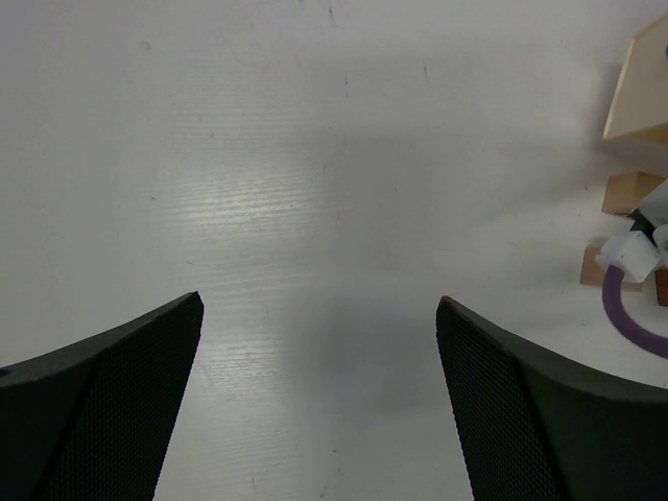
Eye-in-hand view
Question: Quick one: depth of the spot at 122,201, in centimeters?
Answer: Around 30.6 cm

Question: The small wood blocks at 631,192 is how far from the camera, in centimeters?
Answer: Around 30.7 cm

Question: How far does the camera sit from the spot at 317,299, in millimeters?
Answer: Around 318 mm

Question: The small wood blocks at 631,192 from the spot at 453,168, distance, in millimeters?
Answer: Around 135 mm

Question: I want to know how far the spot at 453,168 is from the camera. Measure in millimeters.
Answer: Around 324 mm

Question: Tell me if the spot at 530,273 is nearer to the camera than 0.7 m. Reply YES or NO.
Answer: YES

